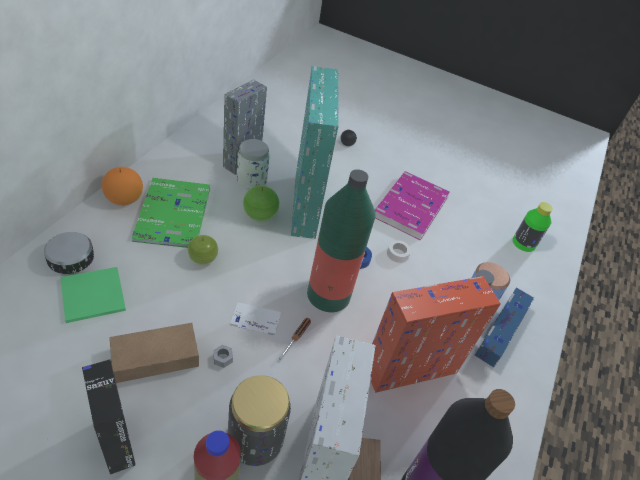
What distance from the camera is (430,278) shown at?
1.175 m

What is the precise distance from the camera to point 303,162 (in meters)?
1.053

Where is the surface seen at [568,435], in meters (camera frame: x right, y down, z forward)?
(0.796, 0.626, 1.773)

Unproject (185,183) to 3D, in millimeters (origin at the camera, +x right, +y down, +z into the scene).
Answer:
(-303, -127, 1249)

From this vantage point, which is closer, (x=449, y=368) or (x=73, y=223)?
(x=449, y=368)

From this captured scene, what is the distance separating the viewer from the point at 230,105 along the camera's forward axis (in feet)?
3.895

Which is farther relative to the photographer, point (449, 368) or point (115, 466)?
point (449, 368)

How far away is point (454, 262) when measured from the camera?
121.8 cm

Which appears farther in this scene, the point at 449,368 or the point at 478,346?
the point at 478,346

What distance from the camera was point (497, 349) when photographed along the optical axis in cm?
102.7

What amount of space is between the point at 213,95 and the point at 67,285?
0.683 metres

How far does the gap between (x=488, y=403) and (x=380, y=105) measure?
44.51 inches

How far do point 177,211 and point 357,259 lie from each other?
43.7 cm

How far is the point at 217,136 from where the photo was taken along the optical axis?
4.599ft

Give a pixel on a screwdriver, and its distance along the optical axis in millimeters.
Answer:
(297,334), 1015 millimeters

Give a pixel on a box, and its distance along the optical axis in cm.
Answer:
(153,352), 92.2 cm

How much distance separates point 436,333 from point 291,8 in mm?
1200

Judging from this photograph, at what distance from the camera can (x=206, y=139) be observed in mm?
1387

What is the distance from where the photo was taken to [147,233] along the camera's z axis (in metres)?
1.132
